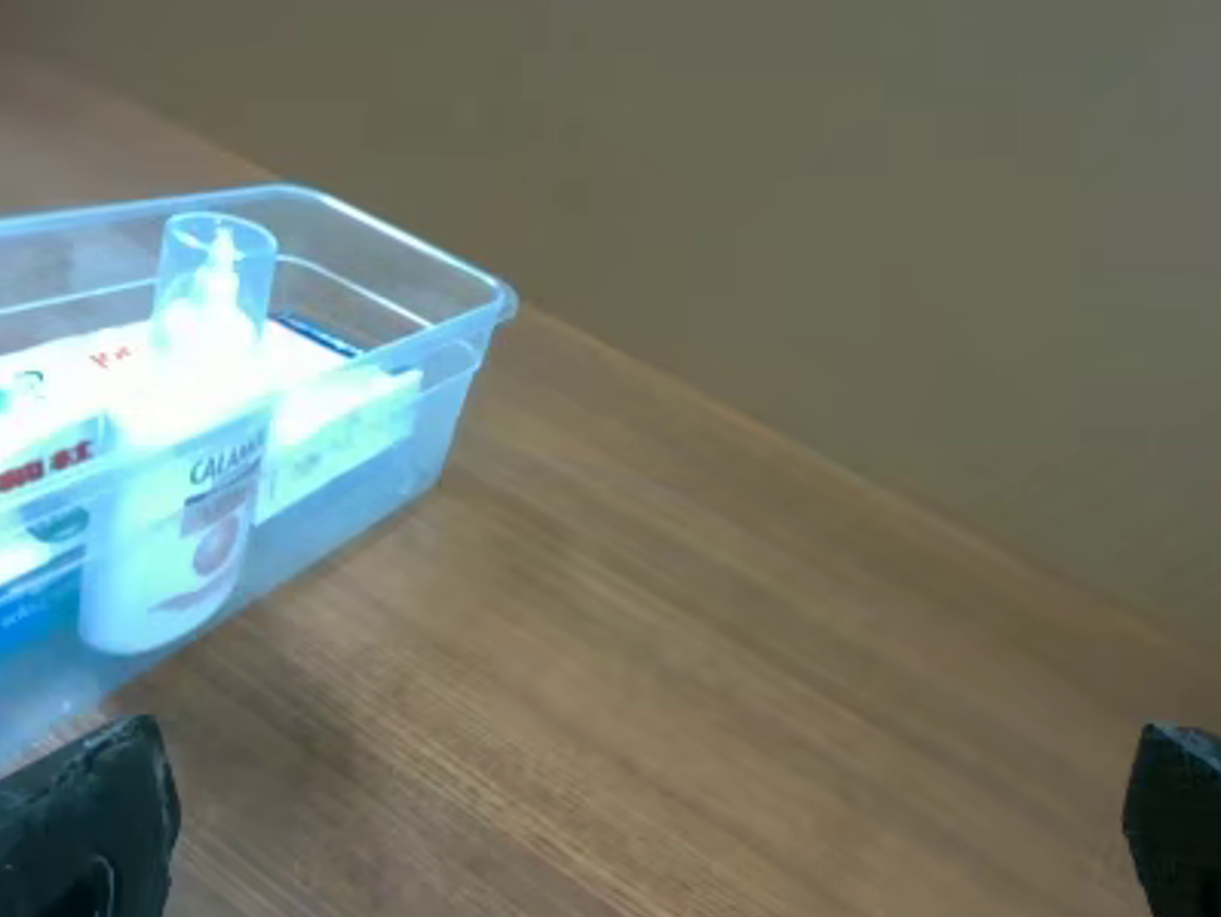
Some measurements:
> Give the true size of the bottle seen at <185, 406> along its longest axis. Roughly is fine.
14 cm.
